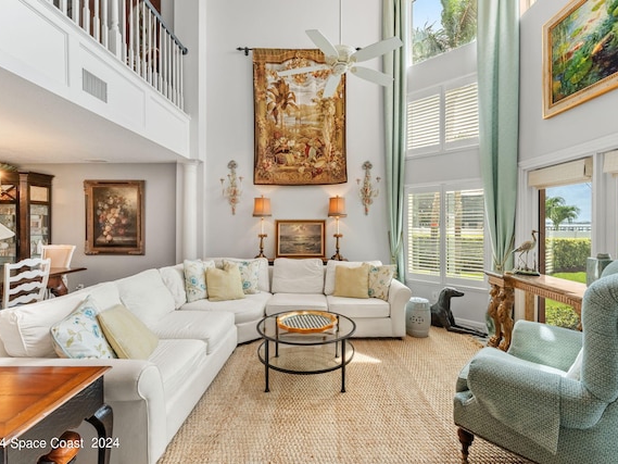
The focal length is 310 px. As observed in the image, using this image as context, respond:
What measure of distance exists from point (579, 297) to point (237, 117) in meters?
4.50

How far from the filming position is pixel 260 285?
412 cm

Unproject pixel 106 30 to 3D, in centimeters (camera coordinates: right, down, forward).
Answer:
(-169, -168, 259)

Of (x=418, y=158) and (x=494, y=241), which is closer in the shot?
(x=494, y=241)

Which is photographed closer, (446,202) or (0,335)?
(0,335)

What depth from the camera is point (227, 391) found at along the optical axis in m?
2.44

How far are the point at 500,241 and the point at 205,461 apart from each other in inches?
142

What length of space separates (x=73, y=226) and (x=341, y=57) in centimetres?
451

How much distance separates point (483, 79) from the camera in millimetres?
3686

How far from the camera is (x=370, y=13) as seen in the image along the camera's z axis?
461 cm

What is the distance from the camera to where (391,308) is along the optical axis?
3515 millimetres

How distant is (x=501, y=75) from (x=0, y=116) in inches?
195

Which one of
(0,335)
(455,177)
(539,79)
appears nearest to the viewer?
(0,335)

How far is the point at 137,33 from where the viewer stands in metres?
3.10

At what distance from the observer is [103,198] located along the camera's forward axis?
15.2ft

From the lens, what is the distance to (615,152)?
242cm

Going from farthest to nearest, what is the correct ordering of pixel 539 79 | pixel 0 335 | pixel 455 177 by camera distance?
pixel 455 177 > pixel 539 79 > pixel 0 335

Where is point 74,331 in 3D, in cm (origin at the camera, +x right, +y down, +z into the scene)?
(-130, 55, 172)

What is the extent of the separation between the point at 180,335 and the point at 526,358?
246cm

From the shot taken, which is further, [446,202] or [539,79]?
[446,202]

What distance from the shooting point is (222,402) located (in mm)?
2295

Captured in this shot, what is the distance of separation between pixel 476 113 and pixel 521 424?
3.75 m

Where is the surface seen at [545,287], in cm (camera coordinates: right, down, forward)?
(188, 44, 241)
